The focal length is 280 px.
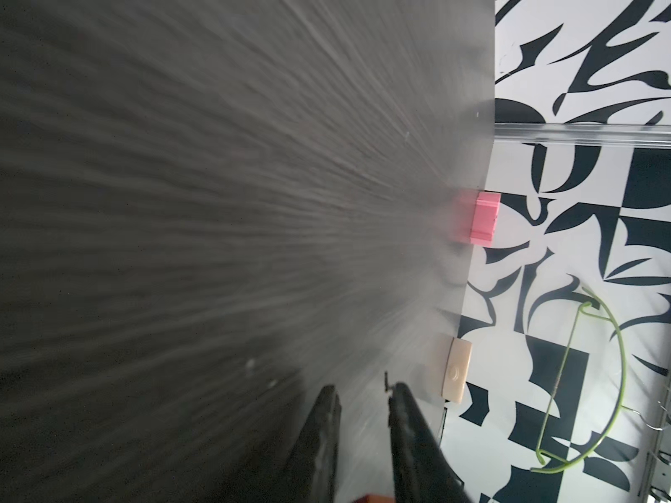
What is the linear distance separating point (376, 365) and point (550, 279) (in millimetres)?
701

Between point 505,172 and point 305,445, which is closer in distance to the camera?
point 305,445

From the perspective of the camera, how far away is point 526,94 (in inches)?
20.75

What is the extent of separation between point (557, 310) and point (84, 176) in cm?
84.2

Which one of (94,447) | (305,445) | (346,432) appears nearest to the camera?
(94,447)

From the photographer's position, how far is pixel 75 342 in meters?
0.040

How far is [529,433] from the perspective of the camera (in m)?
0.672

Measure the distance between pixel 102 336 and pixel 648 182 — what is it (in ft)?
2.941

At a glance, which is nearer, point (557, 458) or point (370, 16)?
point (370, 16)

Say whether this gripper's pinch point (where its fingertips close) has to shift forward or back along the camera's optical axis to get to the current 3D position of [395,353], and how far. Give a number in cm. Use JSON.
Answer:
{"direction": "forward", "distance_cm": 9.4}

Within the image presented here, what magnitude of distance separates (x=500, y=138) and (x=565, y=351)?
51.7 centimetres

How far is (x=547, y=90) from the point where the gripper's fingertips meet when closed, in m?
0.667

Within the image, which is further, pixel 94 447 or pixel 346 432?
pixel 346 432

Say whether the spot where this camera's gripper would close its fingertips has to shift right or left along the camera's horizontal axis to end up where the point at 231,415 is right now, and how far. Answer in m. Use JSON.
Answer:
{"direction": "left", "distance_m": 0.032}

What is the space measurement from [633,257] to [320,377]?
81.4 centimetres

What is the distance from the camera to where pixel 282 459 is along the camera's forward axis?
91 mm

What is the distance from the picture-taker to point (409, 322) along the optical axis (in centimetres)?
21.4

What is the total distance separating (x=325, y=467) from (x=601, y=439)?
0.875m

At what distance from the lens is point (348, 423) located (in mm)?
137

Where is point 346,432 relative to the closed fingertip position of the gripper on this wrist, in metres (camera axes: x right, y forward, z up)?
(-0.003, 0.039, -0.033)

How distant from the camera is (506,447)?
0.698m

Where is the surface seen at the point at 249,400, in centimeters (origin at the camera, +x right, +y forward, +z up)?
(-2.1, 7.2, -3.4)

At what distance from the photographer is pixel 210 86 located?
0.048 metres

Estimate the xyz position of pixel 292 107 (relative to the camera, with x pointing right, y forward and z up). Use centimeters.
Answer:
(-0.9, 6.4, 3.1)

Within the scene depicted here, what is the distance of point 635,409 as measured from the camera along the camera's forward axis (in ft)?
1.864

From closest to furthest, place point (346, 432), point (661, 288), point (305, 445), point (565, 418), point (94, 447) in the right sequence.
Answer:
point (94, 447) < point (305, 445) < point (346, 432) < point (661, 288) < point (565, 418)

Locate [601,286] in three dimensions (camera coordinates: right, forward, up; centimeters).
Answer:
(61.2, 59.6, -7.6)
